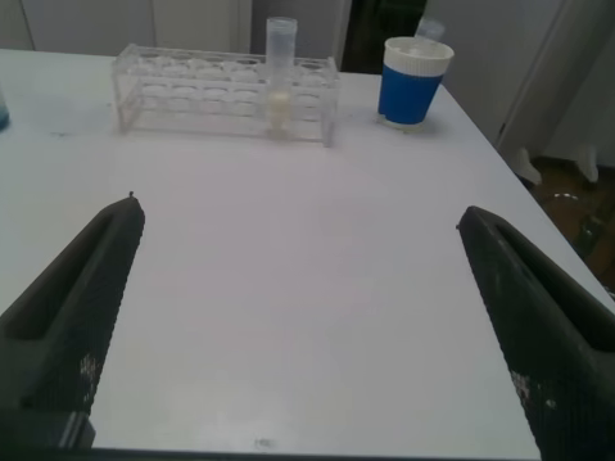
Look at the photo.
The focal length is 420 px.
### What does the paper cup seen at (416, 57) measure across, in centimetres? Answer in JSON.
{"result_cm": 6.2}

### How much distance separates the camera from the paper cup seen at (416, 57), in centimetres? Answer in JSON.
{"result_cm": 45.2}

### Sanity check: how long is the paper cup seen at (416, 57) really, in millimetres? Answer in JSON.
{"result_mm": 103}

